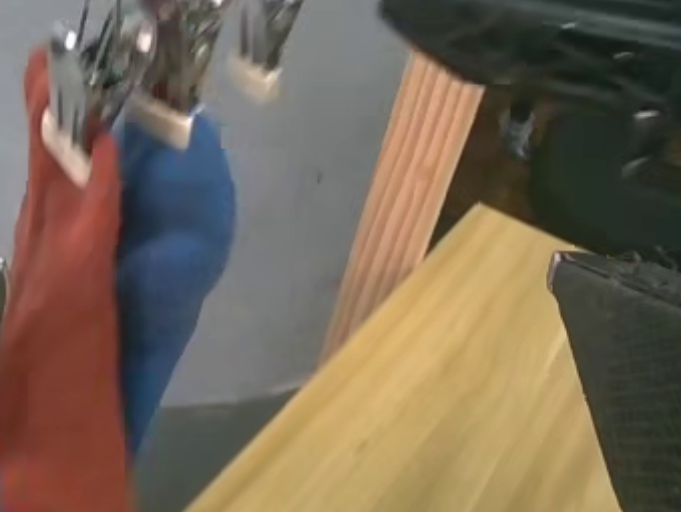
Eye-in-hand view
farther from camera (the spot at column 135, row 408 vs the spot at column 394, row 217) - the spot at column 394, row 217
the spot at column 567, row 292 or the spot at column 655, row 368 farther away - the spot at column 567, row 292
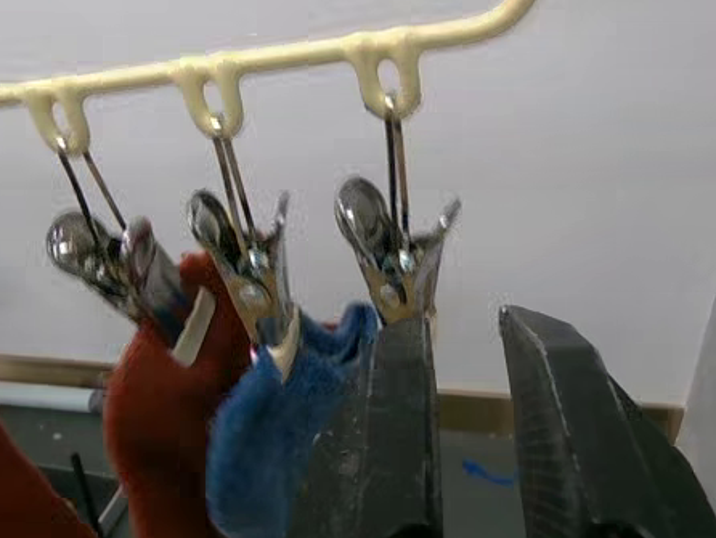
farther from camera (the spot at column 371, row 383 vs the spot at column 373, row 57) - the spot at column 373, row 57
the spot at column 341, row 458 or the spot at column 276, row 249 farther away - the spot at column 276, row 249
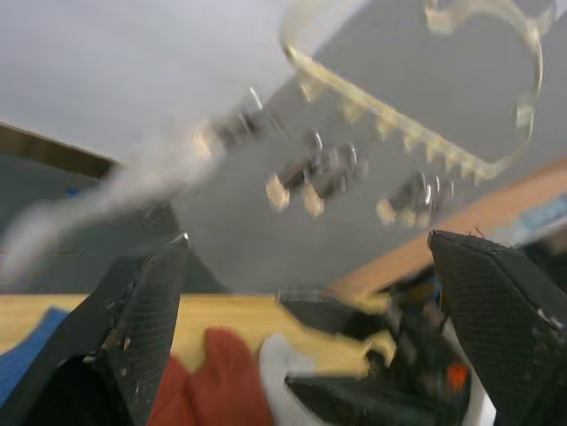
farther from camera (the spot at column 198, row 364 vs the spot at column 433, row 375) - the spot at column 198, row 364
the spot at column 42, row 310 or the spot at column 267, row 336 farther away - the spot at column 267, row 336
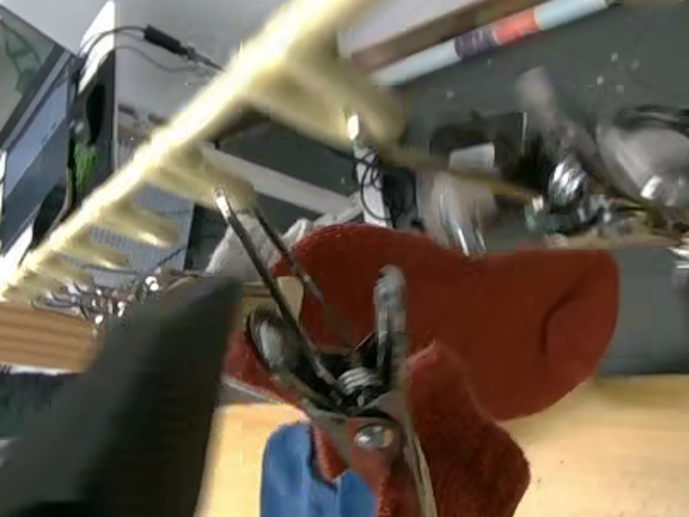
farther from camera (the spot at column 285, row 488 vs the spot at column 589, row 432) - the spot at column 285, row 488
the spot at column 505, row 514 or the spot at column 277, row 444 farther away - the spot at column 277, row 444
